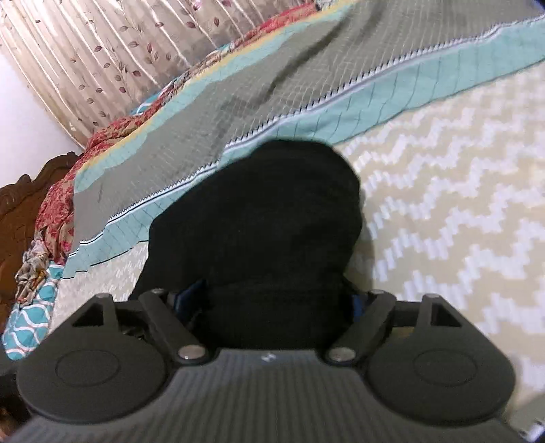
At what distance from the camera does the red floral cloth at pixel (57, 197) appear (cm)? Approximately 82.0 cm.
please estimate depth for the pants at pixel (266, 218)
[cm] Approximately 12.8 cm.
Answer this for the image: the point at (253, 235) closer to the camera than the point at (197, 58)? Yes.
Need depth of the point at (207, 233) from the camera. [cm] Approximately 14.2 cm.
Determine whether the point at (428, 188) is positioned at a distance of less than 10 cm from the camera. No.
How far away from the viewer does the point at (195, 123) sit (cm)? Approximately 47.7 cm.
